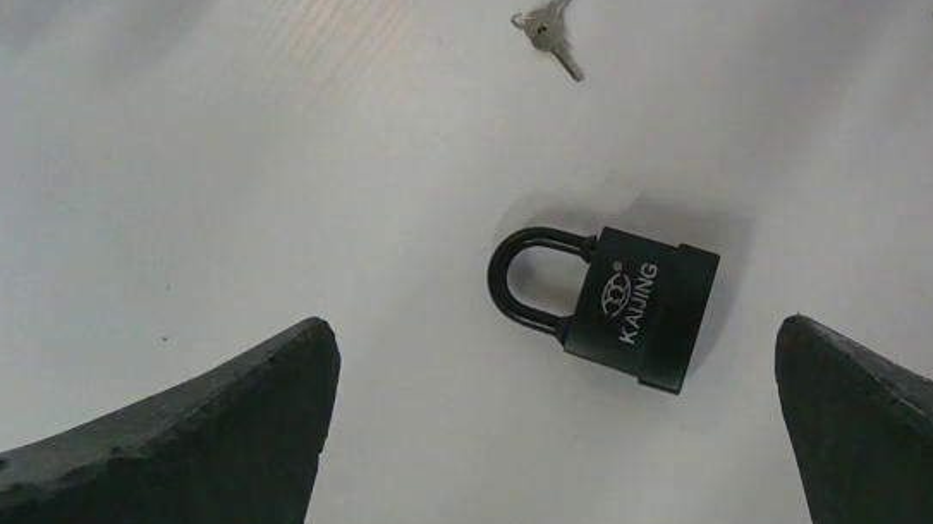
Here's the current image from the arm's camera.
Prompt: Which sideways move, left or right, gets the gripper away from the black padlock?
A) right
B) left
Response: B)

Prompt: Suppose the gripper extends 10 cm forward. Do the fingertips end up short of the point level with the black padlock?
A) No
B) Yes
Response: A)

